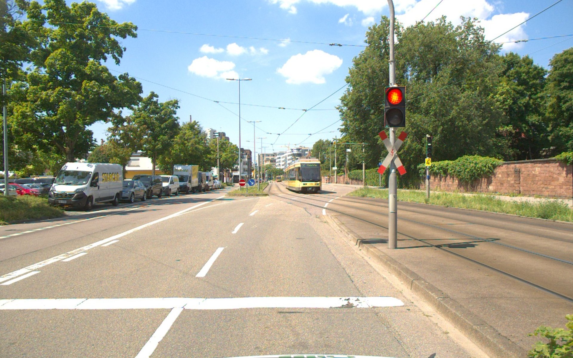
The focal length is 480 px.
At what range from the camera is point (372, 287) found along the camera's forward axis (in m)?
6.72

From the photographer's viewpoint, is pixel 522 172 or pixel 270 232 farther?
pixel 522 172

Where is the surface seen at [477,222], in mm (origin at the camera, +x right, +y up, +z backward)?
(5719, -1355, -14765)

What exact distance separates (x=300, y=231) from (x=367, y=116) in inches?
1705

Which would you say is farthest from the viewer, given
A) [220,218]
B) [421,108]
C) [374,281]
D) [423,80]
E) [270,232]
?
[421,108]

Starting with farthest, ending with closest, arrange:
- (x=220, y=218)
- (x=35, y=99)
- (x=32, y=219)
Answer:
1. (x=35, y=99)
2. (x=32, y=219)
3. (x=220, y=218)

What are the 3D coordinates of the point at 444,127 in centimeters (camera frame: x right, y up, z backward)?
(1472, 446, -4632)

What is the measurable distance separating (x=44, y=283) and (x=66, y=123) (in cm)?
2656

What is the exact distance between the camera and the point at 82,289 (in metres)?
6.63

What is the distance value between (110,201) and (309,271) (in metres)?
24.3

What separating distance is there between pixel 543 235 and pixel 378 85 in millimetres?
41215

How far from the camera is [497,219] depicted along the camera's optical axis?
15.5 m

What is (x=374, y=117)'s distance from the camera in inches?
2059

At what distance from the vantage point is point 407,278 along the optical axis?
6906mm

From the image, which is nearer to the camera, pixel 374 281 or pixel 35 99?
pixel 374 281

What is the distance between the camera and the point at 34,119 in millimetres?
26655

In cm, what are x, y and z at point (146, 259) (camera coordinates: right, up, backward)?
(-267, -148, -892)

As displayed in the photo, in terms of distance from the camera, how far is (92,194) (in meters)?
26.0

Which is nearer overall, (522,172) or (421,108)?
(522,172)

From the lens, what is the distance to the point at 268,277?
734 cm

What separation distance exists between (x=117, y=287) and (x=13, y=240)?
7647mm

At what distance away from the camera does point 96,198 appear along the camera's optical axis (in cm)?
2651

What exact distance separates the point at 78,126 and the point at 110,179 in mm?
3565
